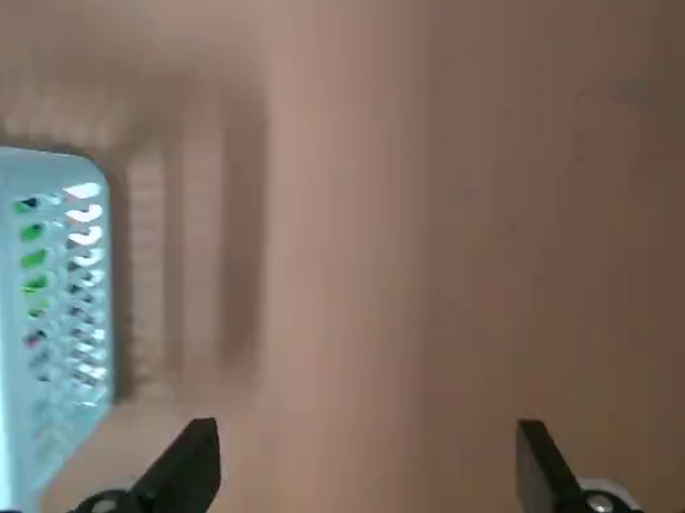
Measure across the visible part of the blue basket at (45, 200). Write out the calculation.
Physical size ~ 25.6 cm
Edges: (46, 153), (46, 486)
Apparent size = 486 - 153 = 333 px
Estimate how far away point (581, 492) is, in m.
0.100
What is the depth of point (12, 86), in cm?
43.4
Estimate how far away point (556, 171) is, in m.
0.447
